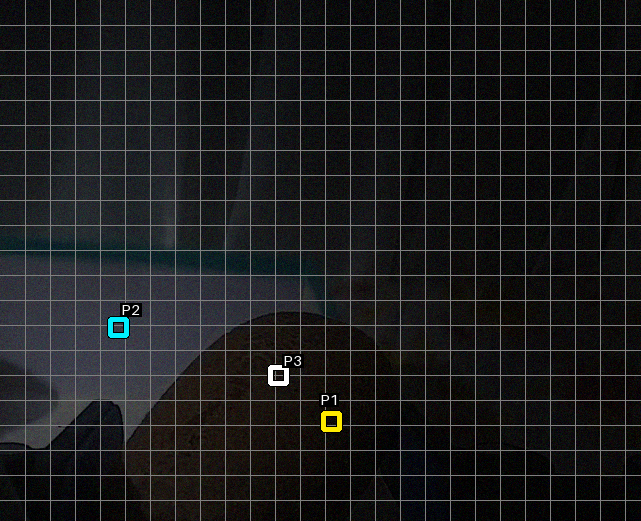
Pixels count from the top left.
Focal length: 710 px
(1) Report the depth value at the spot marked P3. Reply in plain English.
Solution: The camera is 118 mm from the spot marked P3.
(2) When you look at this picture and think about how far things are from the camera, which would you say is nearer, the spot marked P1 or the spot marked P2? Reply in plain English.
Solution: The spot marked P1 is nearer.
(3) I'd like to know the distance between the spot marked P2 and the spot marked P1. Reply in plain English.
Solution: The distance is about 328 mm.
